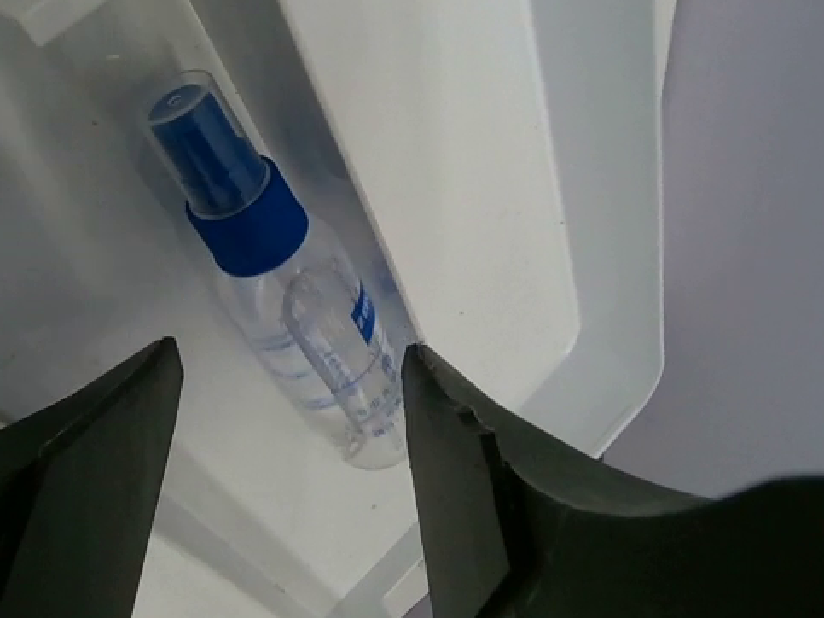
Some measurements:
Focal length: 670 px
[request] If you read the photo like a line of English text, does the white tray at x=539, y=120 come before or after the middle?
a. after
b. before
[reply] a
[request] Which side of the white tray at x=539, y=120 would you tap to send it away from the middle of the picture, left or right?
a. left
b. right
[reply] a
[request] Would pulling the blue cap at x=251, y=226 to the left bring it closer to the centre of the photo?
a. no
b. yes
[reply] a
